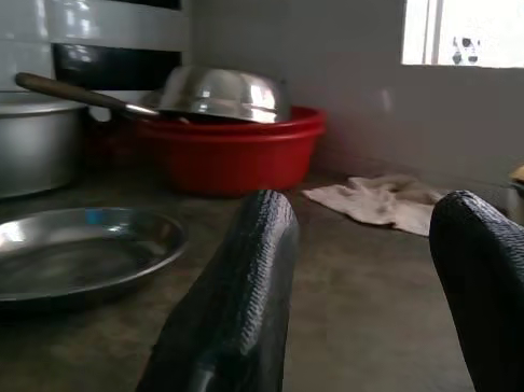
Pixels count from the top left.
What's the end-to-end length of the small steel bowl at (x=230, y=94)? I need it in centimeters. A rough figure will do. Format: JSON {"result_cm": 19}
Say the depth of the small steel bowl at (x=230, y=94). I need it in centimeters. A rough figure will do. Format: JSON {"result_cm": 62}
